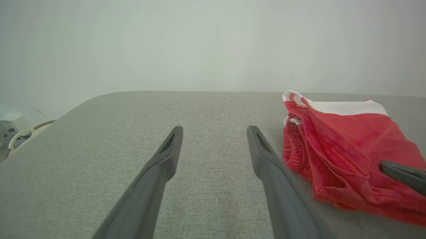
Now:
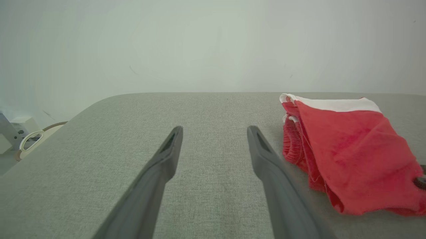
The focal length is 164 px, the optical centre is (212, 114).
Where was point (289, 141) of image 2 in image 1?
[290, 145]
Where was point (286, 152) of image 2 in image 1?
[287, 159]
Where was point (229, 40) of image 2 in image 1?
[228, 37]
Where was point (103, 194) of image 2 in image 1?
[83, 202]
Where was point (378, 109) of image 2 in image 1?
[385, 112]
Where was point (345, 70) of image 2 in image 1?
[347, 70]
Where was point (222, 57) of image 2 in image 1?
[220, 55]
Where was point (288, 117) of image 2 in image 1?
[289, 119]
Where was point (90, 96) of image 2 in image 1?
[82, 94]
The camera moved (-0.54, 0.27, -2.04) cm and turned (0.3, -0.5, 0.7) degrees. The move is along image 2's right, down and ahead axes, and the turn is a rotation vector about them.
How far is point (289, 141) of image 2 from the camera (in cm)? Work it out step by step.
In image 1: (290, 145)
Lens distortion: small
Without the rotation = (290, 145) rotated by (-0.3, 0.5, -0.7) degrees = (292, 145)
Shift in y = 145 − 141 = 4 px, too small to triangulate
Estimated depth ≈ 20.9 cm
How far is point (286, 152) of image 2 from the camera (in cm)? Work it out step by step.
In image 1: (287, 159)
Lens distortion: small
Without the rotation = (287, 159) rotated by (-0.3, 0.5, -0.7) degrees = (289, 159)
Shift in y = 159 − 152 = 7 px, too small to triangulate
Estimated depth ≈ 21.2 cm
